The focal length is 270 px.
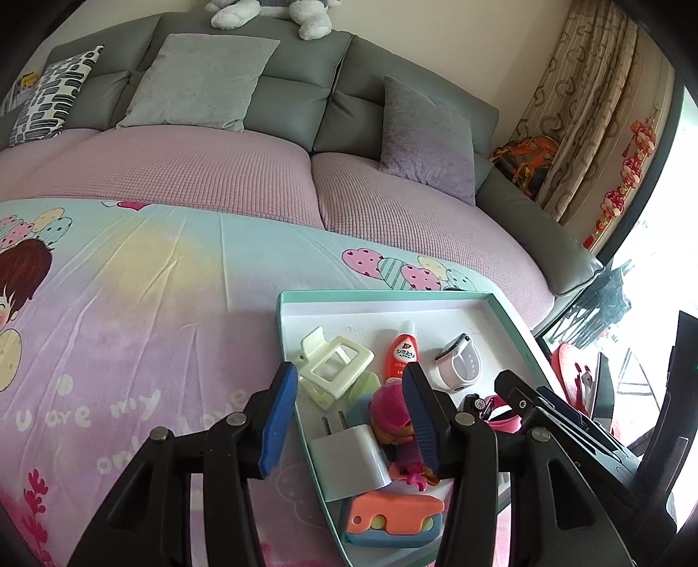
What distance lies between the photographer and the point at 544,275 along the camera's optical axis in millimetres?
721

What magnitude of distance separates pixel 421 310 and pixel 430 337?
37mm

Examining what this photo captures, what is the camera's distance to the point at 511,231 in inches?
33.76

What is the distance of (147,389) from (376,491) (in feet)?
0.560

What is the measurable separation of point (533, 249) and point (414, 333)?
2.696ft

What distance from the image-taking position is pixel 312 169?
69.1cm

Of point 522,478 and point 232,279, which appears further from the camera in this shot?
point 232,279

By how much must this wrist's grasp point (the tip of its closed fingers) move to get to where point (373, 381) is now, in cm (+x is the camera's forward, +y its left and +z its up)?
(7.1, -2.0, -2.8)

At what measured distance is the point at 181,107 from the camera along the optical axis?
0.477m

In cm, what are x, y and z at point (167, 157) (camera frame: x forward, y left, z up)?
(37.1, 34.3, 27.2)

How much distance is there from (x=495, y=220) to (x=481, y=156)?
346 millimetres

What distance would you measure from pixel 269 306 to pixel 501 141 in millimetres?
1678

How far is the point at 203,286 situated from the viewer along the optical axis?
0.222 meters

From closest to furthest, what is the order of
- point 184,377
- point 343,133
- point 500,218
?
point 184,377
point 343,133
point 500,218

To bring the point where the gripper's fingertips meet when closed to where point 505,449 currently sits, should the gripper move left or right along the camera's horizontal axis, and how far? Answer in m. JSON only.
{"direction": "right", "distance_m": 0.050}

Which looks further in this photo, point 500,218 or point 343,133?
point 500,218

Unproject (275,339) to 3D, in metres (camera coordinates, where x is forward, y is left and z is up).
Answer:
(0.217, 0.061, -0.033)

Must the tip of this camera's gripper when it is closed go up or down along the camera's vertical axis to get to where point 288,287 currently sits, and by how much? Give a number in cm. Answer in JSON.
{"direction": "up", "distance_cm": 4.8}

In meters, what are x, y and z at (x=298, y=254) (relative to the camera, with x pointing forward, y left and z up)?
(0.302, 0.057, 0.052)

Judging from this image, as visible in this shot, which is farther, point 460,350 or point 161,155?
point 161,155

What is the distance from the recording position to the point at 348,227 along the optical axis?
45.6 cm

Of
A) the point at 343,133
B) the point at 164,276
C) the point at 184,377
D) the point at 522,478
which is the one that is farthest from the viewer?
the point at 343,133

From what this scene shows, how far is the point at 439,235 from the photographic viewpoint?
20.56 inches

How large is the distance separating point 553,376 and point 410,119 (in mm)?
803

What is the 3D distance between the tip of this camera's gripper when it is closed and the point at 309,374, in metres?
0.057

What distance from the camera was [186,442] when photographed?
67 mm

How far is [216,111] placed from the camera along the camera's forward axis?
20.84 inches
